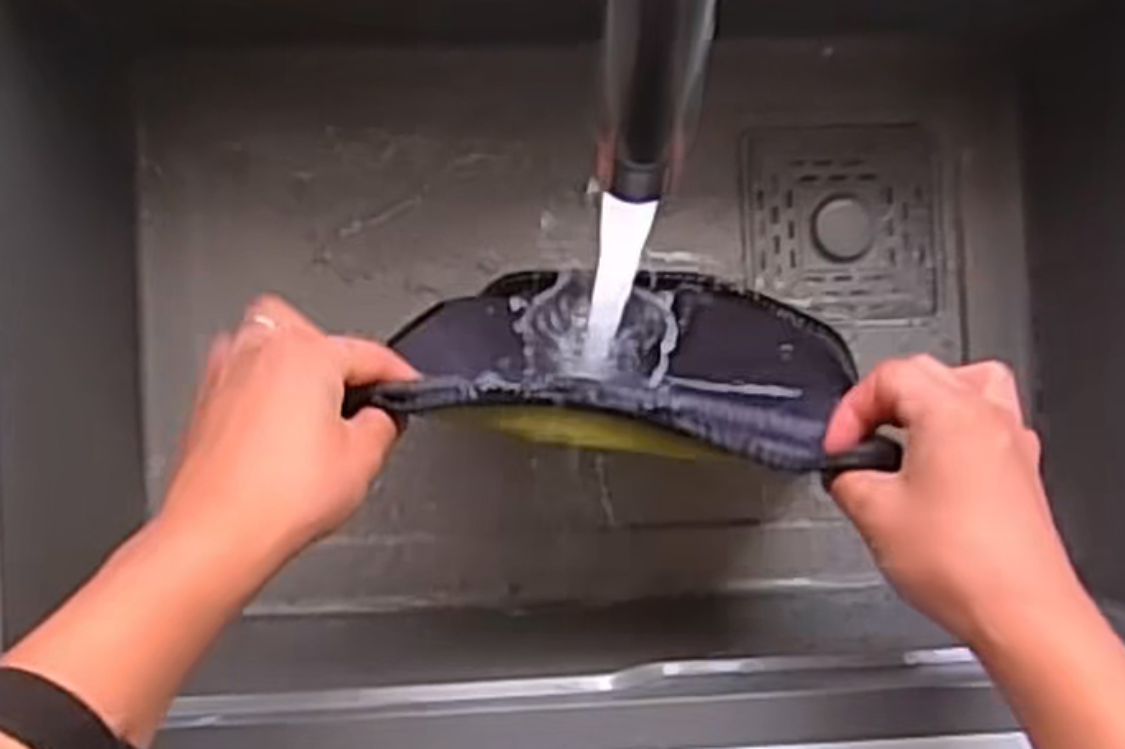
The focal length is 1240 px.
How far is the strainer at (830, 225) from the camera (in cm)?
78.0
